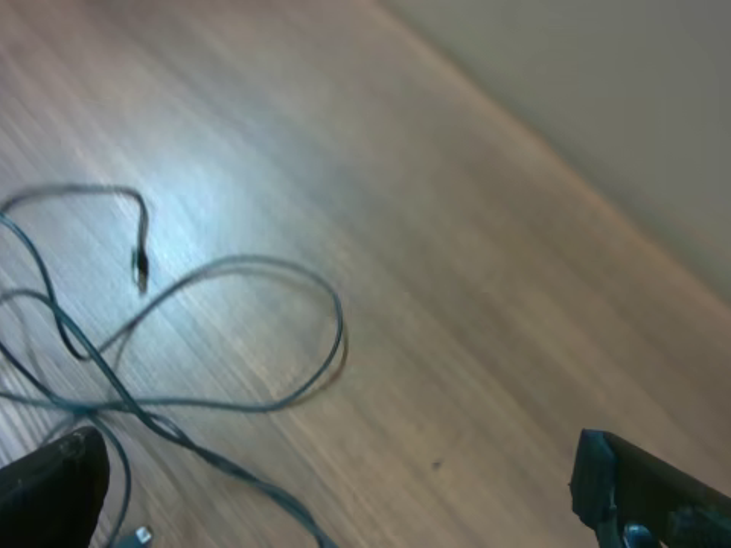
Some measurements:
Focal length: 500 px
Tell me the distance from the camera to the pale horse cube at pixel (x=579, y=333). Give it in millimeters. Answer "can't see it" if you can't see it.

can't see it

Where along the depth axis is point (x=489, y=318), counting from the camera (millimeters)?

423

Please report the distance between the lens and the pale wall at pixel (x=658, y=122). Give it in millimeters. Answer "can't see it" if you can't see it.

434

